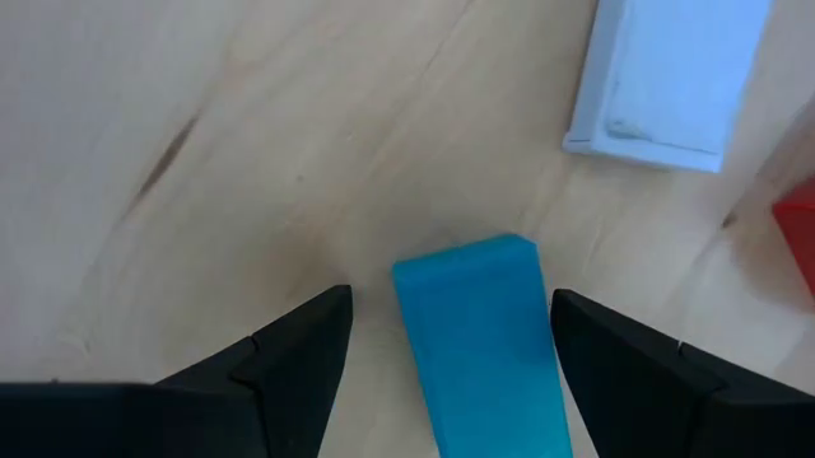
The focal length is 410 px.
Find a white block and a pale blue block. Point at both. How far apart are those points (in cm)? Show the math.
White block: pixel (671, 46), depth ~ 9.1 cm
Pale blue block: pixel (471, 293), depth ~ 9.7 cm
Offset in the image plane ~ 7.1 cm
Depth offset = 9.7 - 9.1 = 0.6 cm
Total distance = sqrt(offset in the image plane**2 + depth offset**2) = sqrt(7.1**2 + 0.6**2) = 7.1 cm
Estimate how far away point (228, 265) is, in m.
0.10
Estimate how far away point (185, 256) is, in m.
0.10
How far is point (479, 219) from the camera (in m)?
0.11
